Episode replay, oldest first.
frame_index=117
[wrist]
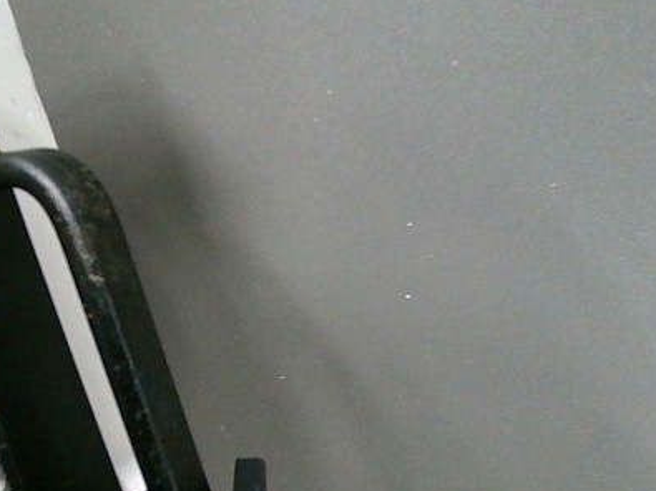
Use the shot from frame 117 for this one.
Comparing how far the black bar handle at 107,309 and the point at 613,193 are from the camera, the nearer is the black bar handle at 107,309.
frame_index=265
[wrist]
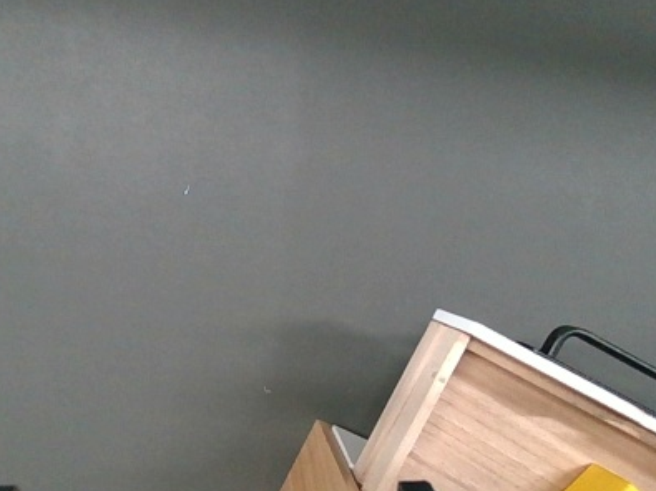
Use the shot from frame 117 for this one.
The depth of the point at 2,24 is 0.178 m.
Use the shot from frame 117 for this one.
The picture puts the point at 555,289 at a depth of 0.276 m.
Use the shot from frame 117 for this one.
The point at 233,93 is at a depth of 0.282 m.
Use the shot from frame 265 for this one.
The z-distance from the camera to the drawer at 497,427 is 0.517 m.
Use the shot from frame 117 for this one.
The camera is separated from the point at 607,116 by 0.259 m.
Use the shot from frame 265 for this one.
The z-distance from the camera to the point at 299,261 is 0.610 m.
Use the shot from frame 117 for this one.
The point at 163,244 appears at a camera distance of 0.303 m.
